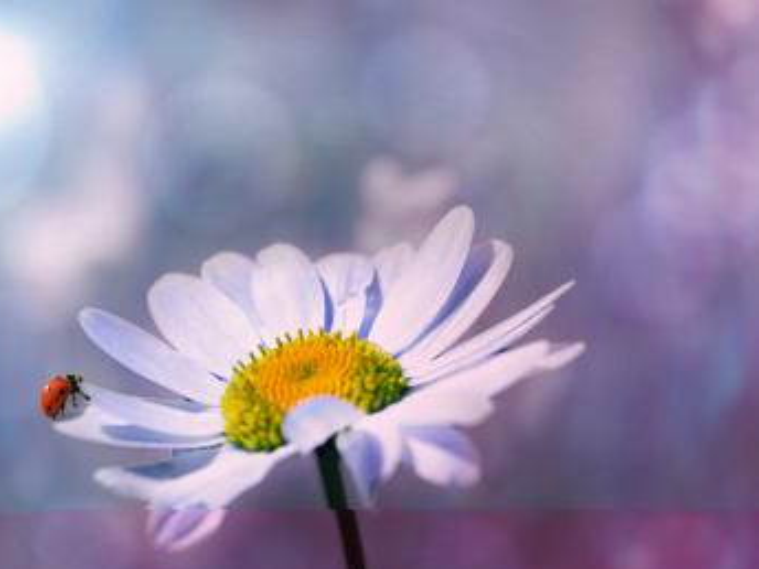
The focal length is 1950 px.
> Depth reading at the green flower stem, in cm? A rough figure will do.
17 centimeters
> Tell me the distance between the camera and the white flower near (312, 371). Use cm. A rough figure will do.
17 centimeters
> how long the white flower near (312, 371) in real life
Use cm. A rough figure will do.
5 centimeters
